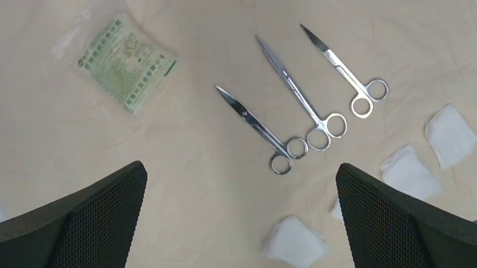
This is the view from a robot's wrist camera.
If I stand where the camera is, which way do I move my hand to go from the thin metal instrument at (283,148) to the green printed packet at (122,60), left or right? left
In pixel coordinates where y counts downward from the top row, which of the scissors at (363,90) or the thin metal instrument has the smaller y value? the scissors
To bring the scissors horizontally closer to the green printed packet at (122,60), is moving it rightward in the image the wrong way? yes
Starting your eye at the scissors in the image and moving it to the thin metal instrument, does your gaze move right or left? left
